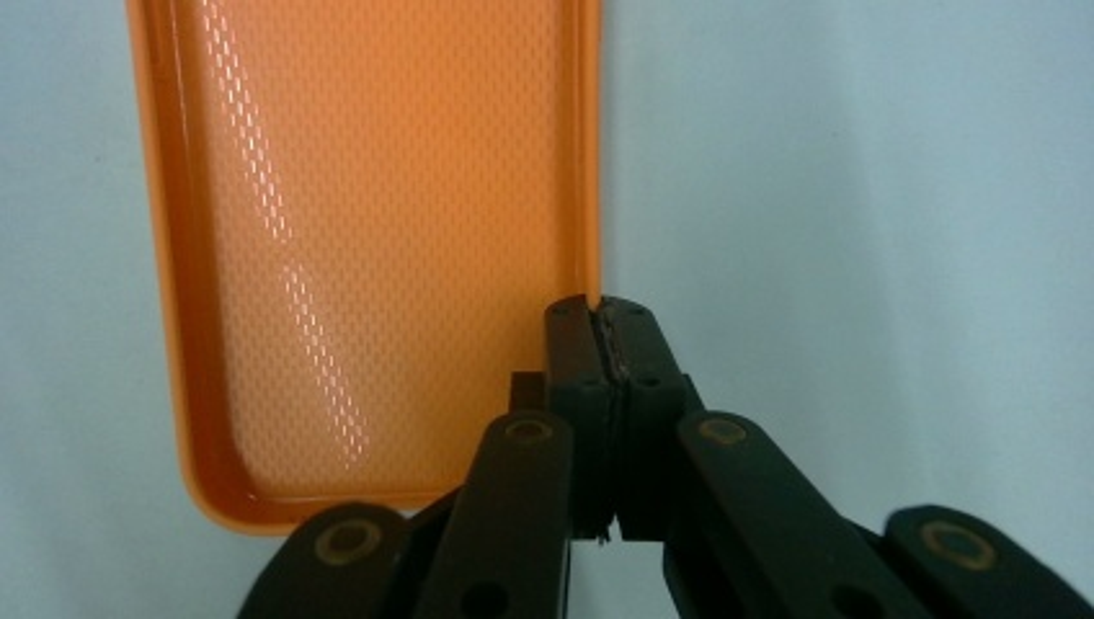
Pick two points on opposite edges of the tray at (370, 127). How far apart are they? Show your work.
Real span ≈ 6.8 cm
Edge pixels: (158, 266), (597, 266)
Span in pixels = 597 - 158 = 439 px
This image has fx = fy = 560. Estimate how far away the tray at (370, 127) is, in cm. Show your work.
Distance = focal length × real span / span in pixels = 560 × 6.8 / 439 = 8.7 cm
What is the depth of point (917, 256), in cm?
12.2
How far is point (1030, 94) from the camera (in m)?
0.121
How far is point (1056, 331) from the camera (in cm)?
12.7
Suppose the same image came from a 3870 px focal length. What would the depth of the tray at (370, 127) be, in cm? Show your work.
Distance = focal length × real span / span in pixels = 3870 × 6.8 / 439 = 59.9 cm
